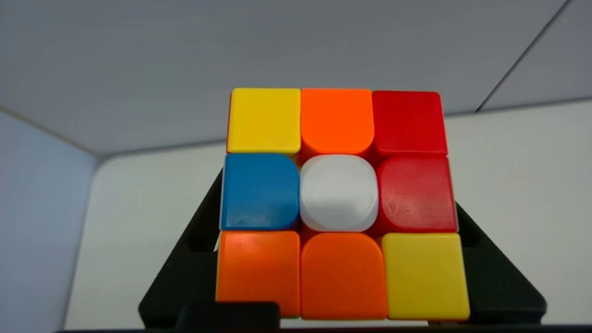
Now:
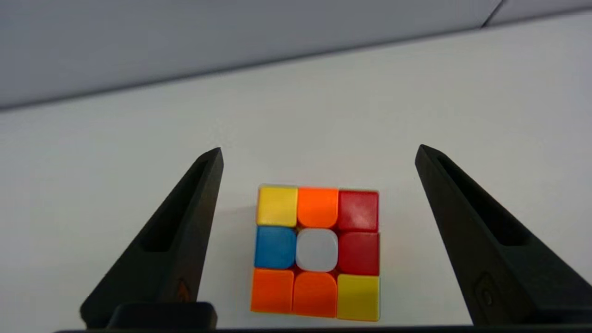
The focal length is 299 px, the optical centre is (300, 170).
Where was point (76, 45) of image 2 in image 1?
[183, 111]
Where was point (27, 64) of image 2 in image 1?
[150, 122]
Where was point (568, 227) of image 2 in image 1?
[542, 264]
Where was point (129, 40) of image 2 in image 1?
[218, 109]
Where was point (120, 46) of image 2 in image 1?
[211, 112]
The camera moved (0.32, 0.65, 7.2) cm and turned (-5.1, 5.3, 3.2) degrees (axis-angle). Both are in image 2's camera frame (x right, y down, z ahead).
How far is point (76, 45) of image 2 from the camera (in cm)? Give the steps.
Same point in image 1: (183, 111)
Lens distortion: small
Without the rotation = (183, 111) rotated by (5.1, -5.3, -3.2) degrees = (143, 88)
Parallax in x = 143 - 76 = 67 px
Pixels from centre = 143 - 300 = -157 px
Depth = (focal length × move right - pixels from centre × move ahead) / parallax = (299 × 0.32 - (-157) × 7.2) / 67 = (95.68 - (-1130.4)) / 67 = 1226.08 / 67 = 18.3 cm
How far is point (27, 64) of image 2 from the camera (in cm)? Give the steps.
Same point in image 1: (150, 122)
Lens distortion: small
Without the rotation = (150, 122) rotated by (5.1, -5.3, -3.2) degrees = (107, 101)
Parallax in x = 107 - 27 = 80 px
Pixels from centre = 107 - 300 = -193 px
Depth = (focal length × move right - pixels from centre × move ahead) / parallax = (299 × 0.32 - (-193) × 7.2) / 80 = (95.68 - (-1389.6)) / 80 = 1485.28 / 80 = 18.6 cm
